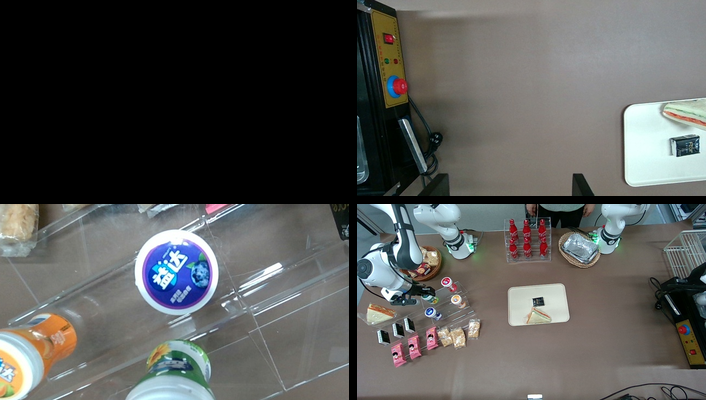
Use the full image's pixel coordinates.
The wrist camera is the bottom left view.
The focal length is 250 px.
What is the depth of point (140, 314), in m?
0.341
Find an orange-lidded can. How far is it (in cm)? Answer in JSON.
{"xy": [18, 357], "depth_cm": 18.1}
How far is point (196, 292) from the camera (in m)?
0.162
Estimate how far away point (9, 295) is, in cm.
34.2
